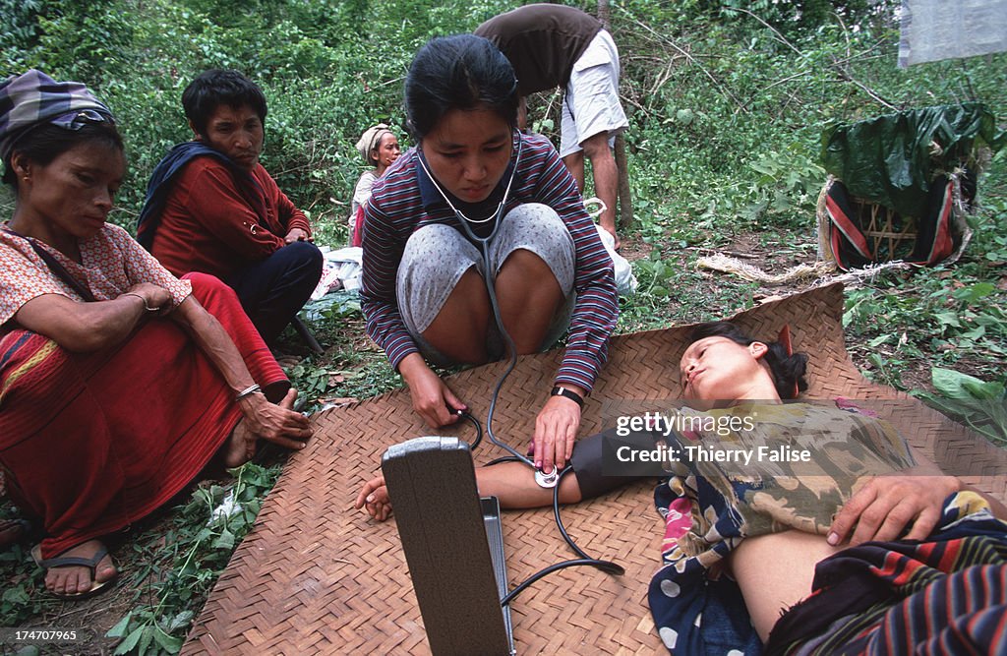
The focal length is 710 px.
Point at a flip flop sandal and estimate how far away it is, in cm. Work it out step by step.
Position in the image: (76, 564)
Endpoints: (31, 557), (113, 582)
Span in the image = sqrt((113 - 31)^2 + (582 - 557)^2) = 86 px
Real span: about 13.3 cm
Depth = focal length * real span / span in the image = 710 * 13.3 / 86 = 109.8 cm
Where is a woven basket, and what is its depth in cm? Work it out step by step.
Position in the image: (889, 227)
Endpoints: (816, 227), (970, 229)
Span in the image = sqrt((970 - 816)^2 + (229 - 227)^2) = 154 px
Real span: about 40.9 cm
Depth = focal length * real span / span in the image = 710 * 40.9 / 154 = 188.6 cm
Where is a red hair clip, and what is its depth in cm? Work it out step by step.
Position in the image: (789, 350)
Endpoints: (784, 326), (797, 397)
Span in the image = sqrt((797 - 784)^2 + (397 - 326)^2) = 72 px
Real span: about 12.5 cm
Depth = focal length * real span / span in the image = 710 * 12.5 / 72 = 123.3 cm
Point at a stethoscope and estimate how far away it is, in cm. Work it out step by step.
Position in the image: (495, 306)
Endpoints: (419, 149), (540, 485)
Span in the image = sqrt((540 - 419)^2 + (485 - 149)^2) = 357 px
Real span: about 61.9 cm
Depth = focal length * real span / span in the image = 710 * 61.9 / 357 = 123.1 cm
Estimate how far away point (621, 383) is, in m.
1.288
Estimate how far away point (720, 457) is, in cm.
92.6
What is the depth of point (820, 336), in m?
1.325
